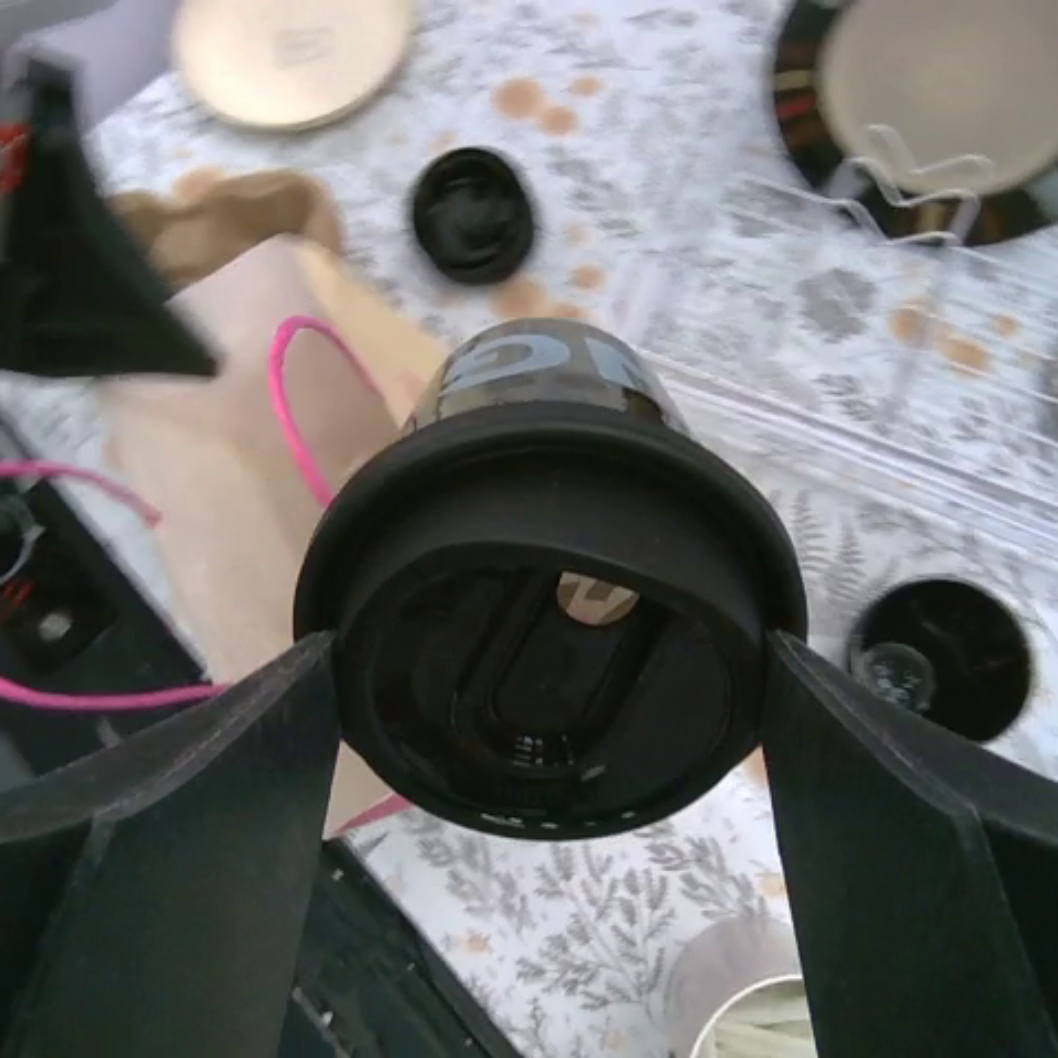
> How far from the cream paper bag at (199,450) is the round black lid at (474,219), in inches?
Around 12.6 in.
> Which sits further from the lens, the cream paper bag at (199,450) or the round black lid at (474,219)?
The round black lid, by depth.
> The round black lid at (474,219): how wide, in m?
roughly 0.087 m
